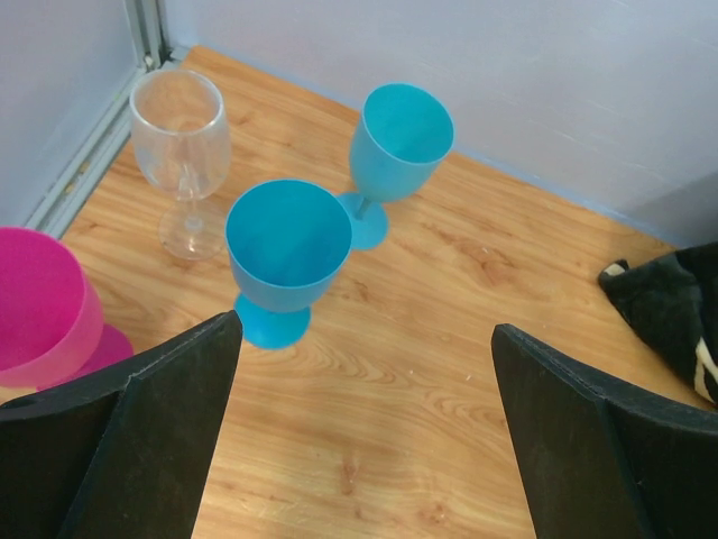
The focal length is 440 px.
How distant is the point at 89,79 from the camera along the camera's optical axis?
1.531 ft

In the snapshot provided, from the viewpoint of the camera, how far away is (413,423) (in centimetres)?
43.1

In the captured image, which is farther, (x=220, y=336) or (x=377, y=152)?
(x=377, y=152)

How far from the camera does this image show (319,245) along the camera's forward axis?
0.348 meters

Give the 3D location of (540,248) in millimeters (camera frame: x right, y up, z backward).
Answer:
(226, 32, -566)

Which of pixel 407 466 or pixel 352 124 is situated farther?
pixel 352 124

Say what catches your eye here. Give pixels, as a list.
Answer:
- pink glass (38,302)

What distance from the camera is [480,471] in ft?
1.411

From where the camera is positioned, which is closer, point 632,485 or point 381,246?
point 632,485

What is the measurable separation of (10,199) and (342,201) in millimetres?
327

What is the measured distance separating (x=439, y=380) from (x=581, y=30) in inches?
14.85

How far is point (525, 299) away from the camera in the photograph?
52.8cm

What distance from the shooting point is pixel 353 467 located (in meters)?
0.399

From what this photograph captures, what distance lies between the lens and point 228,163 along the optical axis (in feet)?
1.139

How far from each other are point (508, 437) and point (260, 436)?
0.825 ft

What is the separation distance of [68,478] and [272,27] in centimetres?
54.2

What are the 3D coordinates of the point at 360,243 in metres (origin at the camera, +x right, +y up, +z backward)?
(-0.006, 0.034, -0.492)

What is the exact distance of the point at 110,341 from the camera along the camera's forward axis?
0.382 meters
